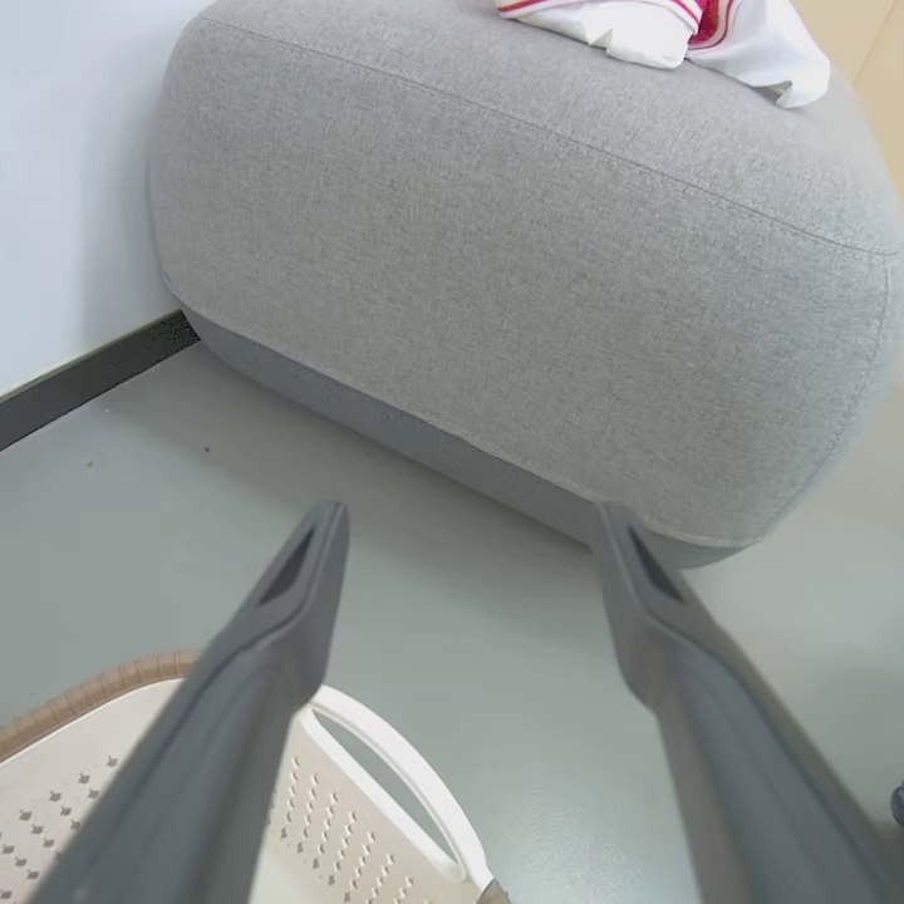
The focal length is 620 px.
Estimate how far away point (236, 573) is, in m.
0.477
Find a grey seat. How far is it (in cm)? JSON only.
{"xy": [532, 264], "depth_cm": 37.5}
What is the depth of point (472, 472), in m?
0.518
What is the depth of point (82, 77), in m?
0.434
